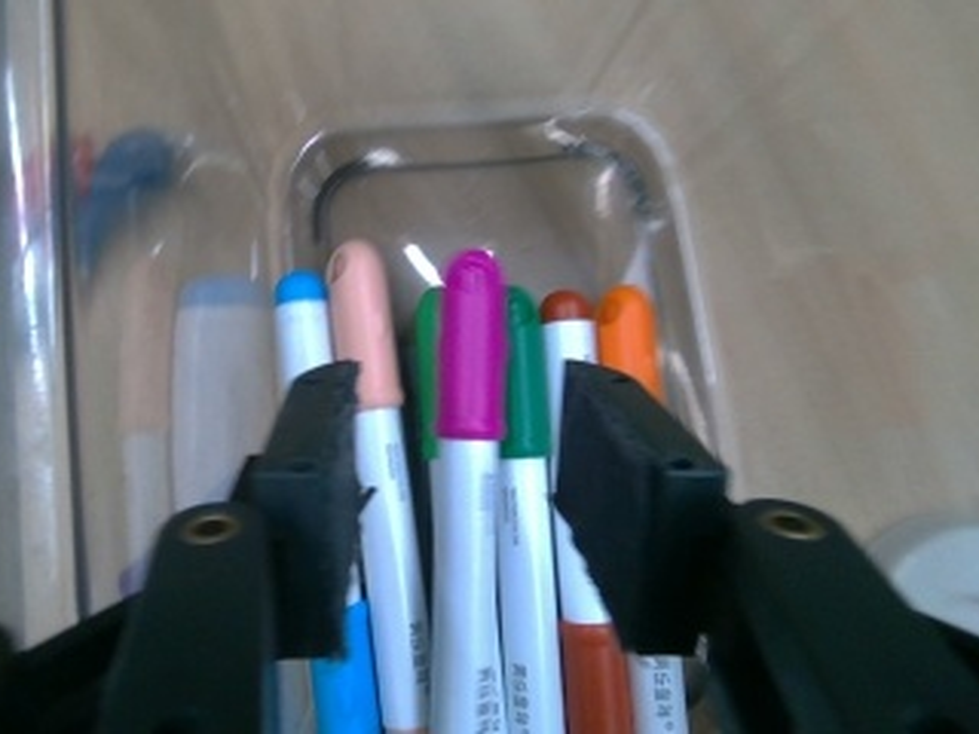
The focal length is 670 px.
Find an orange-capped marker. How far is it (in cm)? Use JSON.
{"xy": [625, 325], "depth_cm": 18.3}
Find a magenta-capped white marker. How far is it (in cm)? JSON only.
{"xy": [466, 444], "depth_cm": 17.0}
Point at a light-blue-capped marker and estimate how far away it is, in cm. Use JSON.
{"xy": [301, 316], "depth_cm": 17.9}
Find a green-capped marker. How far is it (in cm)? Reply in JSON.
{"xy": [521, 414], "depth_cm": 17.6}
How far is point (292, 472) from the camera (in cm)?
7.4
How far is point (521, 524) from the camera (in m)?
0.17
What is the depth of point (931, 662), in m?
0.05
